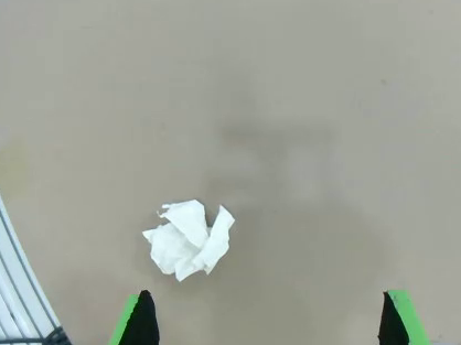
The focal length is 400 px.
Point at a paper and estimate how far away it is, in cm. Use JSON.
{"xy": [188, 248], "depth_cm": 26.2}
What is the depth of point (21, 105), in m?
0.280
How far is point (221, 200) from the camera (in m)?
0.287
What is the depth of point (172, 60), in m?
0.282
